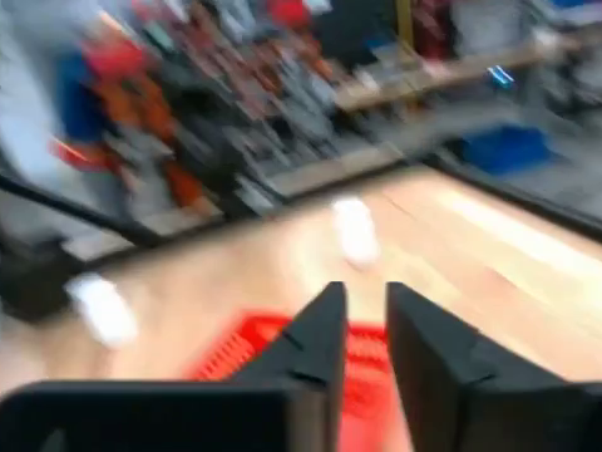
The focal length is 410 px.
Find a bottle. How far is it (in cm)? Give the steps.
Position in the image: (354, 225)
Opposite edges: (339, 236), (374, 227)
Apparent size = √((374 - 339)² + (236 - 227)²) = 36 px
Actual size ≈ 4.4 cm
Depth = focal length × actual size / apparent size = 410 × 4.4 / 36 = 50.1 cm
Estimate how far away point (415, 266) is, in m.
0.464
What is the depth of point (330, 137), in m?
2.234
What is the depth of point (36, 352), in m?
0.493
